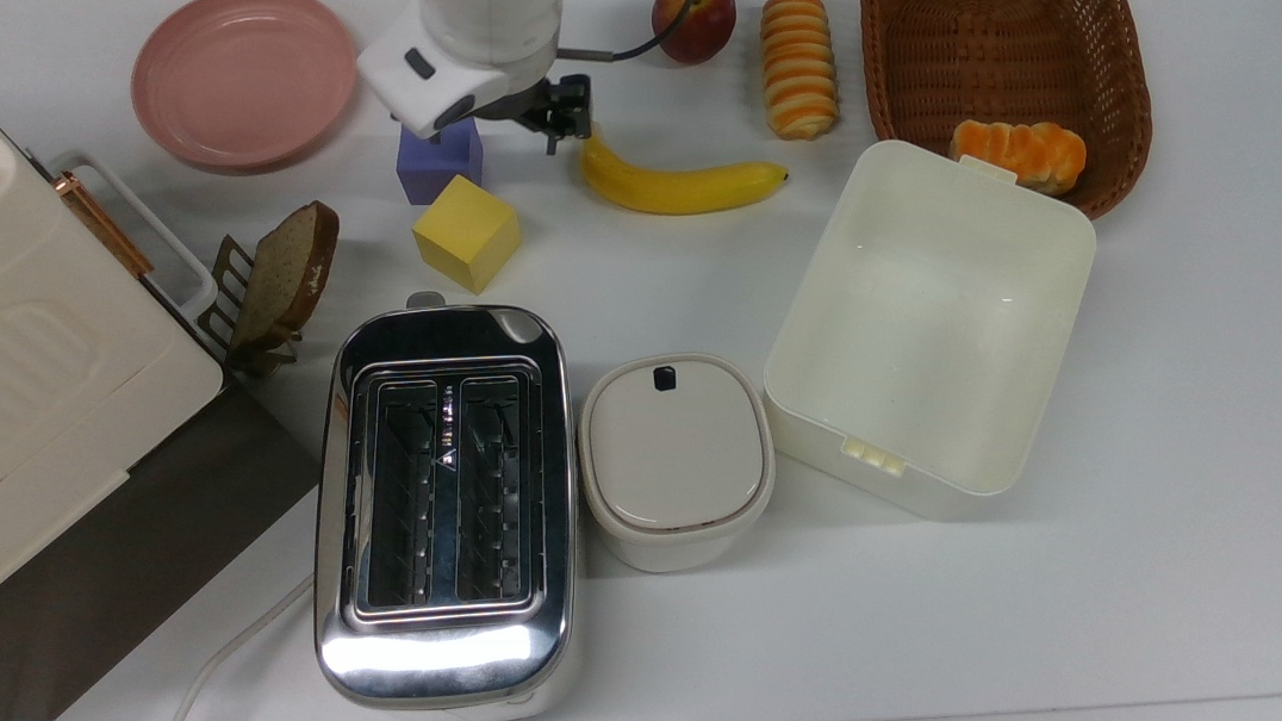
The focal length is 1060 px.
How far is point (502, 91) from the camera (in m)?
0.676
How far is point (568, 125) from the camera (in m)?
0.822
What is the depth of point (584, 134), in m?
0.822
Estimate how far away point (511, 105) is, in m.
0.727
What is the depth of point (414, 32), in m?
0.657
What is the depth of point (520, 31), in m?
0.622
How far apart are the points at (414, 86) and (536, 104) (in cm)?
13.6
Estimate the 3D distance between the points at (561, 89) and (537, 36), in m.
0.136
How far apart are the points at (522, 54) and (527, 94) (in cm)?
7.7
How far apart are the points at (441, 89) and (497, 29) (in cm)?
6.9
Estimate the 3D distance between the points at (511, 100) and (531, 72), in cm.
4.9
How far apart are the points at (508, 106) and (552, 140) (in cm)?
11.5
